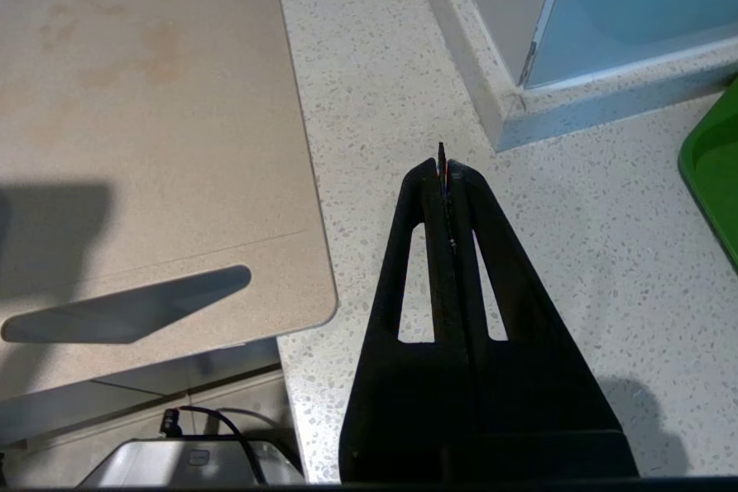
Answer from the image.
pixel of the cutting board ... <111, 128>
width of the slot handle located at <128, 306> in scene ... 3.1 centimetres
